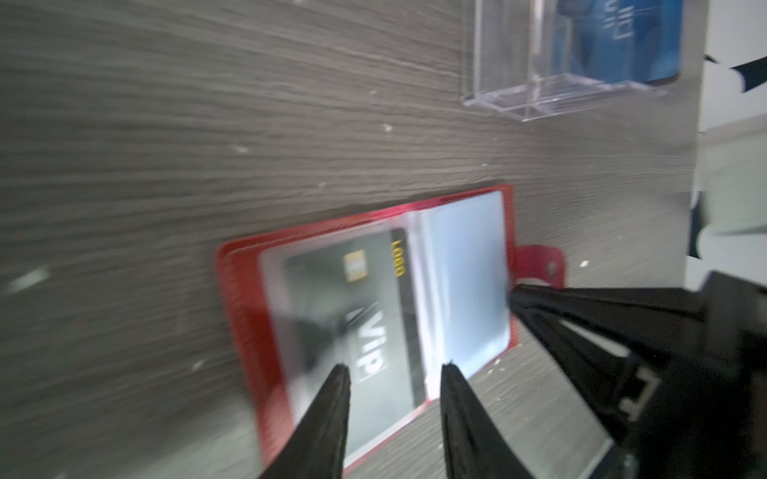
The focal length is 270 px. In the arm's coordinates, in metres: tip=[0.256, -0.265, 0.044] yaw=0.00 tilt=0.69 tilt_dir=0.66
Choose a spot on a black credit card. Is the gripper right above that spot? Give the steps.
Black credit card: at (350, 283)
Going straight down, the gripper lands at: (352, 351)
Error right in the picture ≈ -0.001 m
Error up in the picture ≈ 0.029 m
Picture right, in the arm's axes = (cos(yaw), sin(yaw)) = (cos(0.00), sin(0.00)) = (1.000, 0.000)
Picture up, in the arm's axes = (-sin(yaw), cos(yaw)) = (0.000, 1.000)
Move = error right × picture right + error up × picture up = -0.001 × (1.000, 0.000) + 0.029 × (0.000, 1.000) = (-0.001, 0.029) m
Goal = tip + move = (0.256, -0.265) + (-0.001, 0.029) = (0.255, -0.236) m
Distance to move = √((-0.001)² + 0.029²) = 0.029 m
Lined up (within 0.02 m)? 0.029 ≥ 0.02, so no
